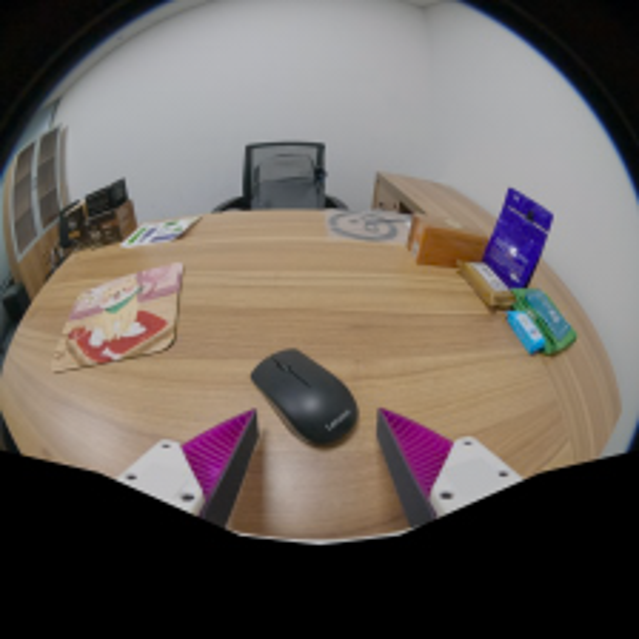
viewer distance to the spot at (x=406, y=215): 61.1 centimeters.
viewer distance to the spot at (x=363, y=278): 37.9 centimeters.
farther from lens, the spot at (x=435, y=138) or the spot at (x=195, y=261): The spot at (x=435, y=138).
